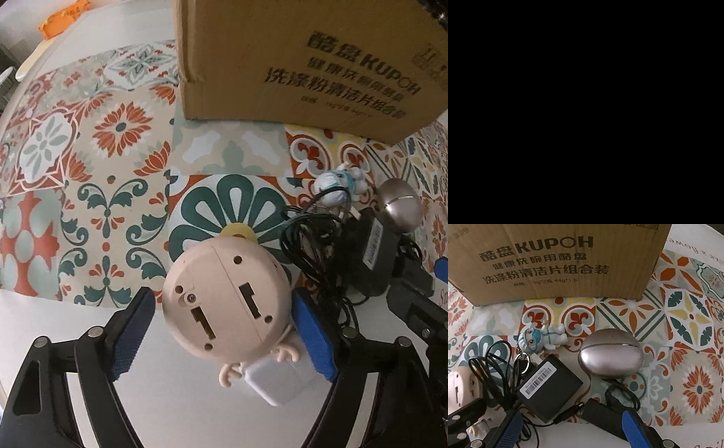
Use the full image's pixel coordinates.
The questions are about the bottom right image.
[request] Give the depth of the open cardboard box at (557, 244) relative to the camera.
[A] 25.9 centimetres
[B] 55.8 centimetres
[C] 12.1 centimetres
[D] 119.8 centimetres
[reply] [C]
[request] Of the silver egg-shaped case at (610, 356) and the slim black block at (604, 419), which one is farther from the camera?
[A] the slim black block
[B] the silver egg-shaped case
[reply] [B]
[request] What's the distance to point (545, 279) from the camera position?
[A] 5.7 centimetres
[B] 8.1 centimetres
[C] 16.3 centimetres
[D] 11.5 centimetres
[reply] [C]
